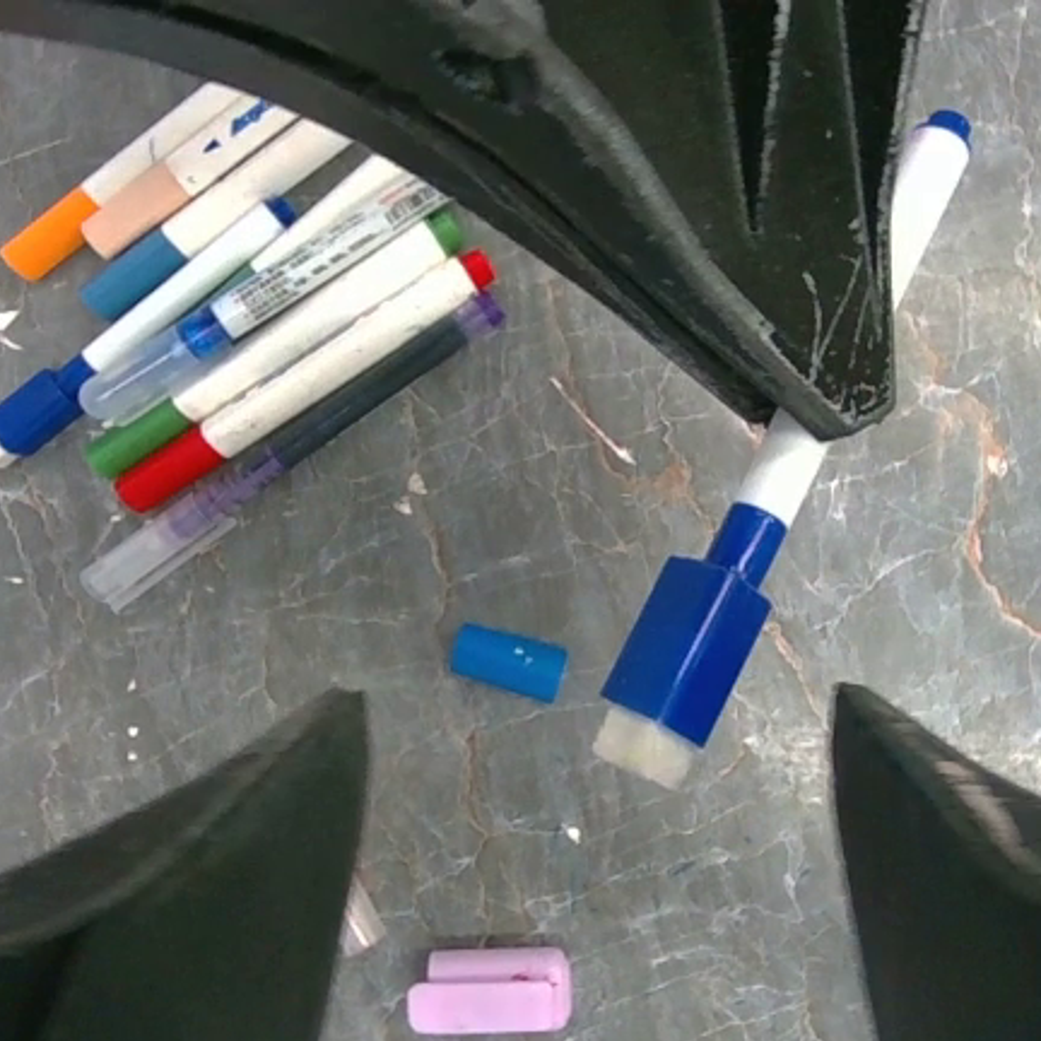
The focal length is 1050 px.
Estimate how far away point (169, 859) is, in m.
0.087
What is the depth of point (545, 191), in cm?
10.9
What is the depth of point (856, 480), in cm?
29.8
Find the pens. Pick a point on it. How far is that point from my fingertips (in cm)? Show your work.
Where the fingertips would meet: pixel (595, 712), depth ≈ 14.9 cm
Pens: pixel (295, 328), depth ≈ 28.6 cm
Forward = object depth - fingertip depth = 28.6 - 14.9 = 13.7 cm
Right of the fingertips ≈ -8.5 cm
Down from the fingertips ≈ -8.8 cm
Distance = √(forward² + right² + down²) = √(13.7² + (-8.5)² + (-8.8)²) = 18.4 cm
